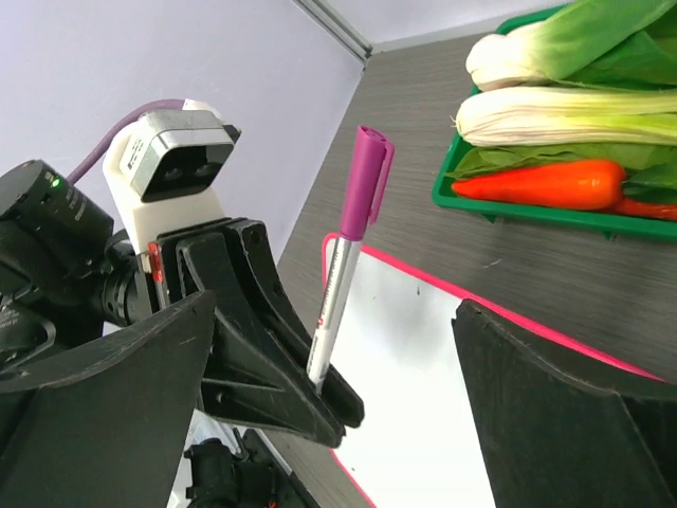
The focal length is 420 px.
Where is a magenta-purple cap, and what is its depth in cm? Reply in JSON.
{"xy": [365, 169], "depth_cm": 15.0}
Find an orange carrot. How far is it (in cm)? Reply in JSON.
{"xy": [540, 182], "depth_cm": 37.6}
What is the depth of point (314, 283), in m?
0.698
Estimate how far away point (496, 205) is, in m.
0.423
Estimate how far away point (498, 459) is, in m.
0.106
